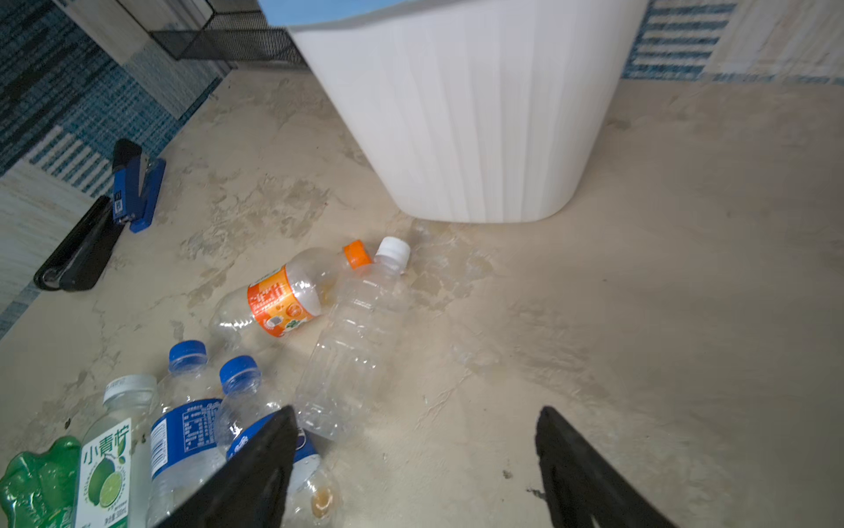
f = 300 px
A pointer held at the green-print bottle at <112, 488> should indicate the white cap at <394, 248>. Which way in the image does it aim horizontally, right or left? Answer in JSON. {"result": "right"}
Coming at the green-print bottle at <112, 488> from the side opposite the white cap at <394, 248>: is that the left or right in the camera image? Answer in JSON. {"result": "left"}
